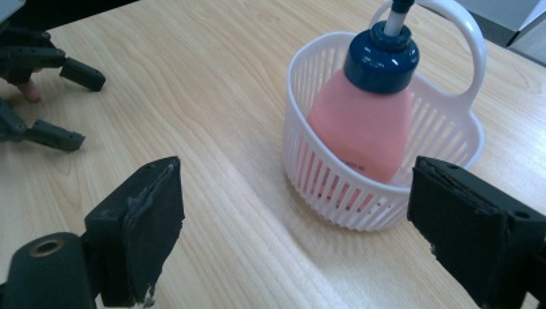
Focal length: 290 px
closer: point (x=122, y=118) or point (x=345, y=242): point (x=345, y=242)
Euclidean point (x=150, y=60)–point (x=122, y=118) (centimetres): 9.6
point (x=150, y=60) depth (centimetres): 36.1
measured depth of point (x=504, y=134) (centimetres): 29.2
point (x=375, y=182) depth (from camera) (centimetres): 15.2
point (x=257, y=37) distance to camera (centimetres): 38.7
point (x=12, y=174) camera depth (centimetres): 26.6
